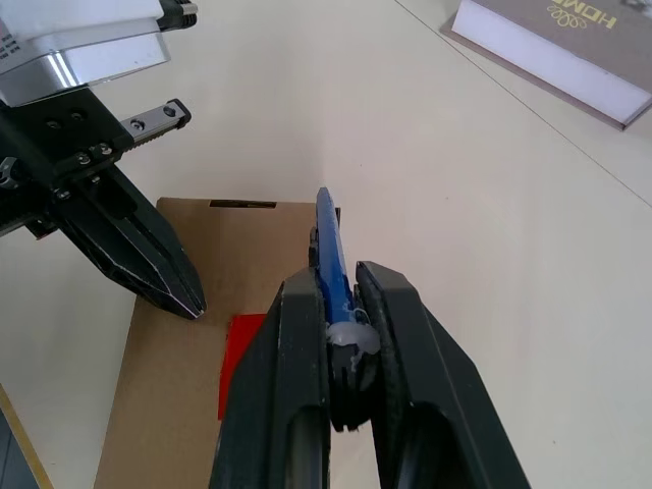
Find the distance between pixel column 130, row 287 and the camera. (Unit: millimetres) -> It's 160 millimetres away.
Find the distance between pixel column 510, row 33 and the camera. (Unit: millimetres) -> It's 317 millimetres away.
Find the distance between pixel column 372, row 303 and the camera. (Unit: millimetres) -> It's 78 millimetres away.
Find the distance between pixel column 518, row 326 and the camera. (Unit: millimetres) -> It's 253 millimetres away.
